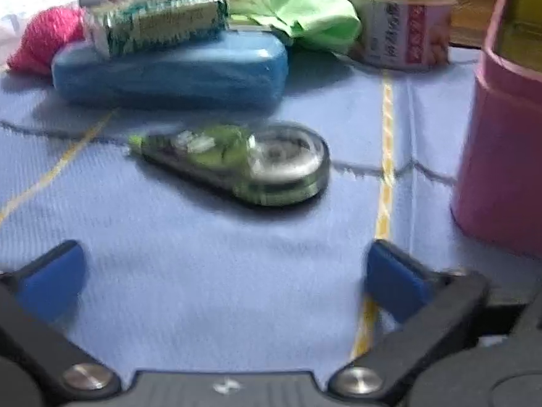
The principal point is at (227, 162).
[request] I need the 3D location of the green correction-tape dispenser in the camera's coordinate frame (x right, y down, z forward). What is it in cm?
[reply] (0.8, 1.1, 18.8)
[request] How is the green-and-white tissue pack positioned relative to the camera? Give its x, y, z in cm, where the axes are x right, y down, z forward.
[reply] (-3.5, -6.0, 23.9)
